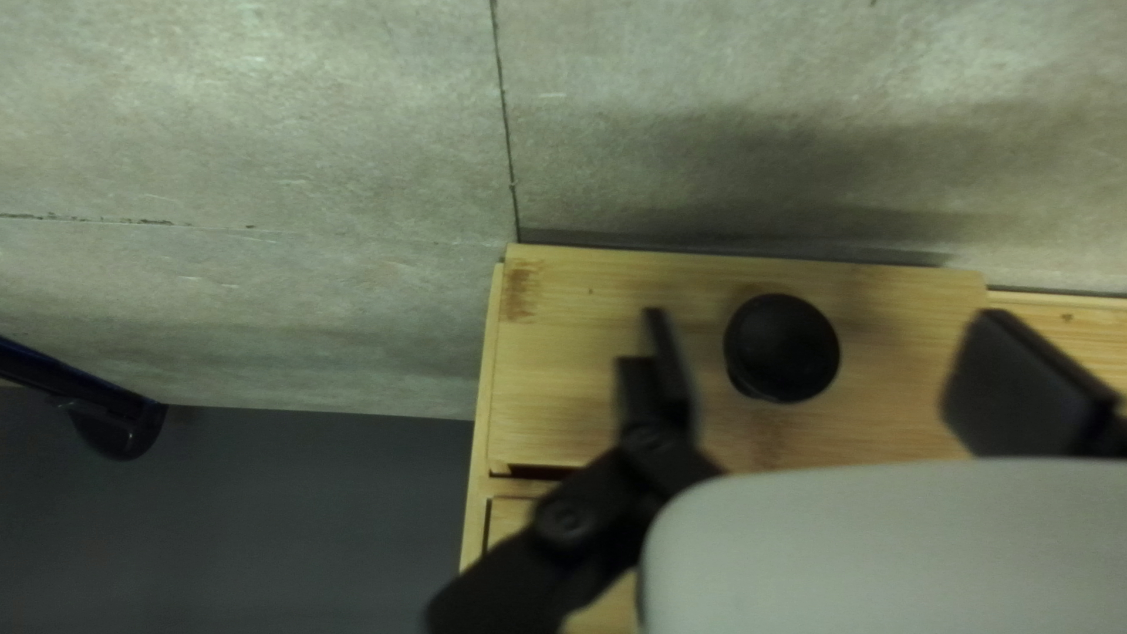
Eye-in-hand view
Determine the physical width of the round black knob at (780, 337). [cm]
3.3
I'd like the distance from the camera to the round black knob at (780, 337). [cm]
18.9
